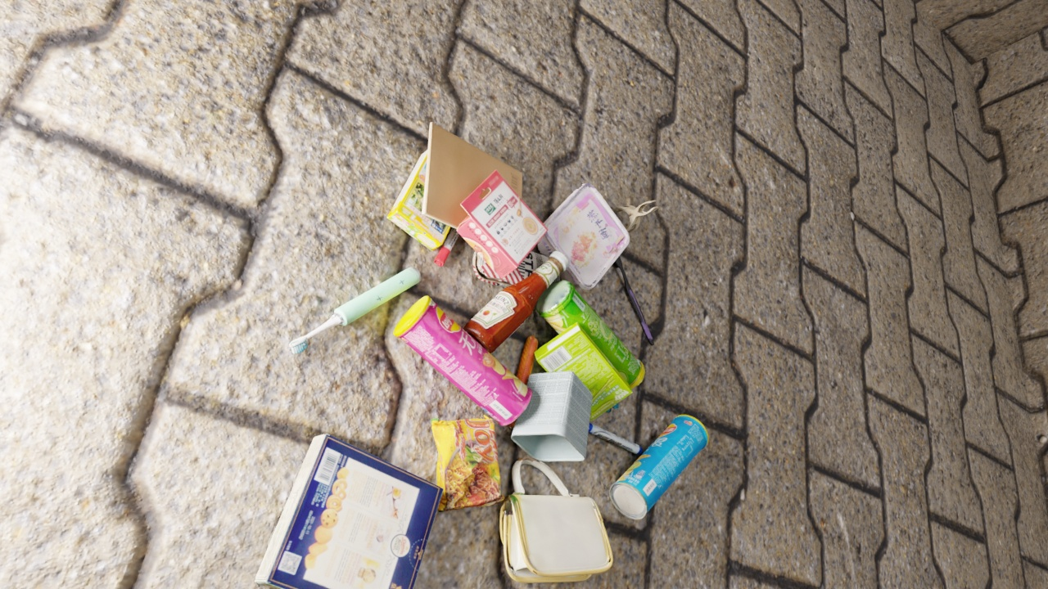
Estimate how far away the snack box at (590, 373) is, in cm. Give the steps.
Opposite edges: (552, 338), (612, 407)
Actual span across the view ≈ 14.5 cm
Span in the image = sqrt((612 - 552)^2 + (407 - 338)^2) = 91 px
Focal length ≈ 750 px
Depth = focal length * actual span / span in the image = 750 * 14.5 / 91 = 119.5 cm
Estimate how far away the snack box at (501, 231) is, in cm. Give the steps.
Opposite edges: (471, 192), (526, 256)
Actual span across the view ≈ 12.9 cm
Span in the image = sqrt((526 - 471)^2 + (256 - 192)^2) = 84 px
Depth = focal length * actual span / span in the image = 750 * 12.9 / 84 = 115.2 cm
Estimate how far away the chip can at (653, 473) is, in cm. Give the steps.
Opposite edges: (700, 421), (618, 511)
Actual span across the view ≈ 20.4 cm
Span in the image = sqrt((700 - 618)^2 + (511 - 421)^2) = 122 px
Depth = focal length * actual span / span in the image = 750 * 20.4 / 122 = 125.4 cm
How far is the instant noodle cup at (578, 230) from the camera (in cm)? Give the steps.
Opposite edges: (598, 191), (541, 252)
Actual span across the view ≈ 14.4 cm
Span in the image = sqrt((598 - 541)^2 + (252 - 191)^2) = 83 px
Depth = focal length * actual span / span in the image = 750 * 14.4 / 83 = 130.1 cm
